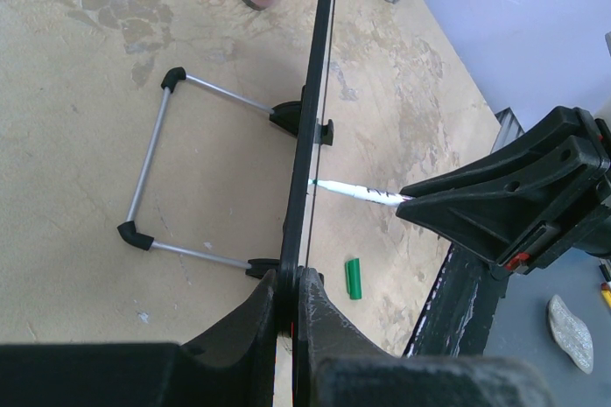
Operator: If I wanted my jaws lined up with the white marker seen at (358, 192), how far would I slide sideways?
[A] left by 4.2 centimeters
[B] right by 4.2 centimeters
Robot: B
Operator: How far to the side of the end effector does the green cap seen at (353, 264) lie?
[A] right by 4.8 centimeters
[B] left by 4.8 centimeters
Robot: A
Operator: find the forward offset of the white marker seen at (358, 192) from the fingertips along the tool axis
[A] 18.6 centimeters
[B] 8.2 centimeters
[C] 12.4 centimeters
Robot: C
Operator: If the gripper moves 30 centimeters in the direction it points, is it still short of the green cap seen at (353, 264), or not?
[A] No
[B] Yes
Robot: A
